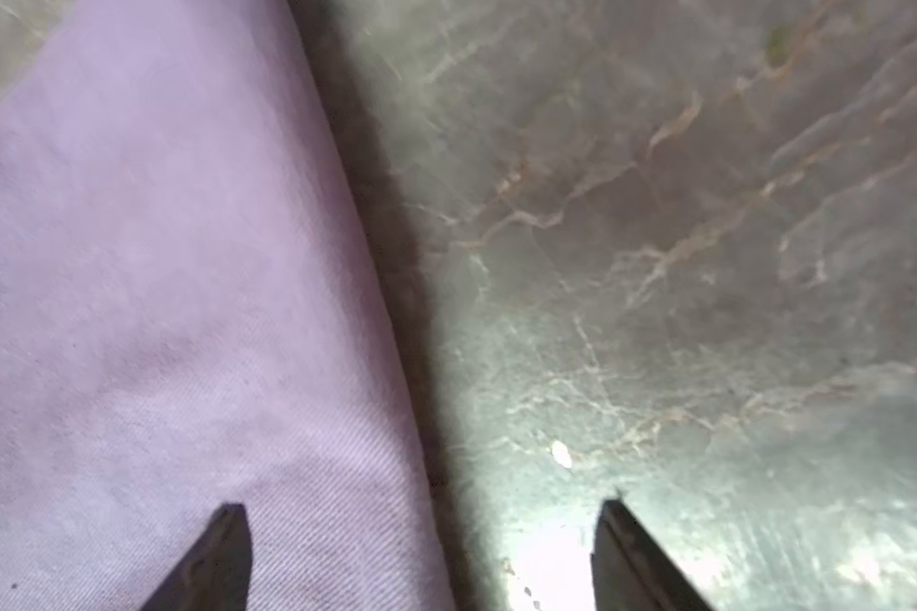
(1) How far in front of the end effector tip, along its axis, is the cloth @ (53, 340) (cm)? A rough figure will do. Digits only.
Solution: 9
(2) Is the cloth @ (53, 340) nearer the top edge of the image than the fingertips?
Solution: yes
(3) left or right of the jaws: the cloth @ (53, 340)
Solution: left
